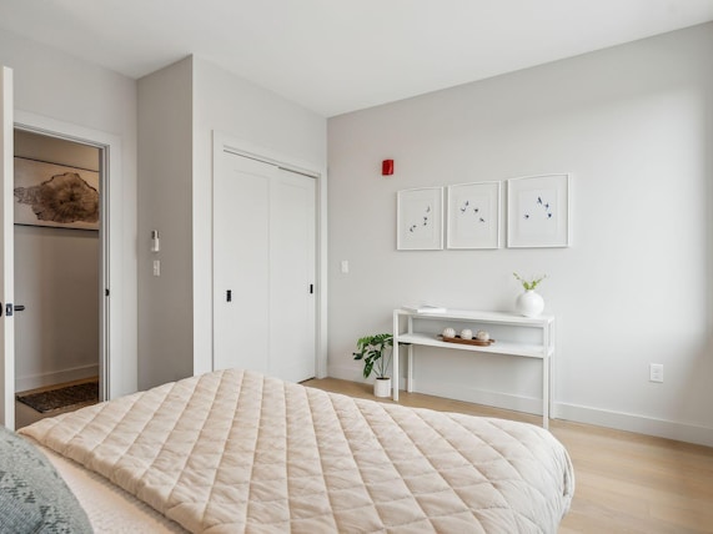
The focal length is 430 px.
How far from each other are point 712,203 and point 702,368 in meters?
1.00

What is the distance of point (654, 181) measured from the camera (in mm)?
2787

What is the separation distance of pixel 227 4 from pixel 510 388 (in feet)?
10.4

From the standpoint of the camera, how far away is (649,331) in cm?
281

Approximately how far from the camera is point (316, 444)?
129 centimetres

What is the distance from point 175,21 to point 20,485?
106 inches

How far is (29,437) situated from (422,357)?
284 centimetres

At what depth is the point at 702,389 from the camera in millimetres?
2679

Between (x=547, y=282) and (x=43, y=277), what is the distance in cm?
424

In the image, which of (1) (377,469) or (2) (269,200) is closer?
(1) (377,469)

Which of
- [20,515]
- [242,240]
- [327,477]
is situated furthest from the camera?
[242,240]

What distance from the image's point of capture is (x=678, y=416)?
2.74 metres

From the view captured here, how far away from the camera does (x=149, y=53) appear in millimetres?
2910

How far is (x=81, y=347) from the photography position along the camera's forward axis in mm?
4132

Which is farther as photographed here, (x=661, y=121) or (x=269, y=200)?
(x=269, y=200)

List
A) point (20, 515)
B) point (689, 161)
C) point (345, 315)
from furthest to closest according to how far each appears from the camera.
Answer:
point (345, 315)
point (689, 161)
point (20, 515)

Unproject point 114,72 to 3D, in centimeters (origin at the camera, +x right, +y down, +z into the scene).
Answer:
(-177, -142, 316)

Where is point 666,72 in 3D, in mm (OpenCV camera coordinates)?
(1949, -1222, 2752)

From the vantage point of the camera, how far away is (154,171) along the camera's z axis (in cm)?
316

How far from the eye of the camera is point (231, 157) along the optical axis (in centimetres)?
327

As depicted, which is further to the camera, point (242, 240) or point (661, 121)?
point (242, 240)

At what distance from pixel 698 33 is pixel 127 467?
3641 millimetres

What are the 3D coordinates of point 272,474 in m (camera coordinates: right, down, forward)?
(-0.21, 0.53, 1.10)
